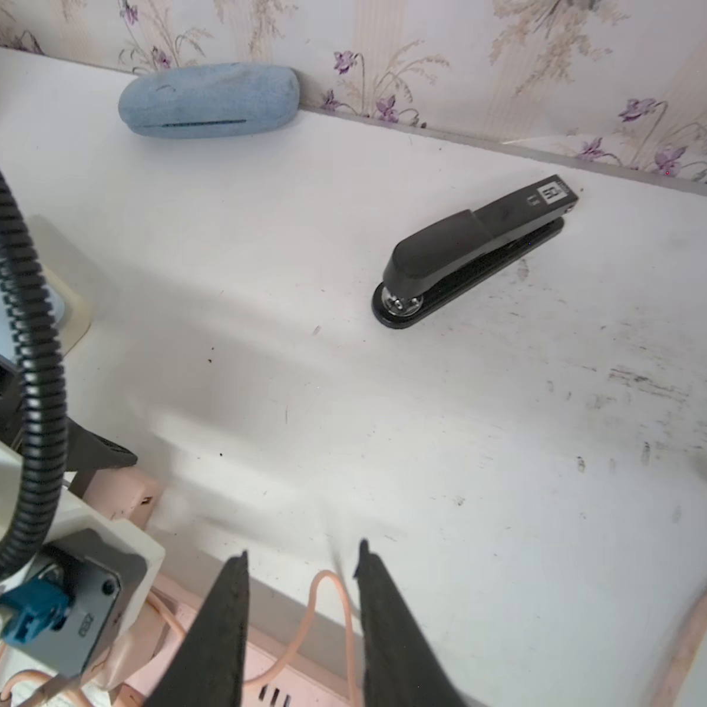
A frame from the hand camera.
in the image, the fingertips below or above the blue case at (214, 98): below
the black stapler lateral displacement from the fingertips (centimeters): 10.1 to the right
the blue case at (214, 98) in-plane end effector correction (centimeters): 7.5 to the left / 11.6 up
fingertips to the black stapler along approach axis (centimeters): 17.8
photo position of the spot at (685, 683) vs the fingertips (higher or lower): lower
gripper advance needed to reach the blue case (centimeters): 32.1
